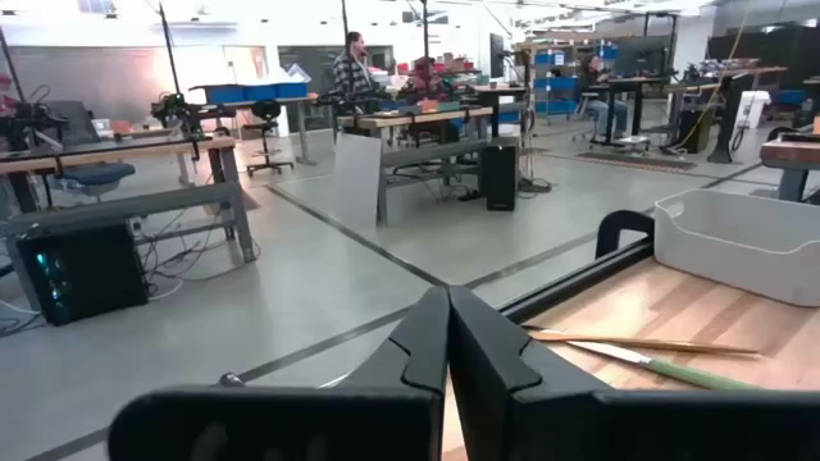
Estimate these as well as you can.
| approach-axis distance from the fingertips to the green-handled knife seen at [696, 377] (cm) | 19.1 |
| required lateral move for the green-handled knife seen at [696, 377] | right |
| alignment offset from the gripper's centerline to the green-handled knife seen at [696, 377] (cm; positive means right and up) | [23.0, -17.7] |
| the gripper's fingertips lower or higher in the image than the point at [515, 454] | higher |
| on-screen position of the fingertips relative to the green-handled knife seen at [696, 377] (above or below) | above |
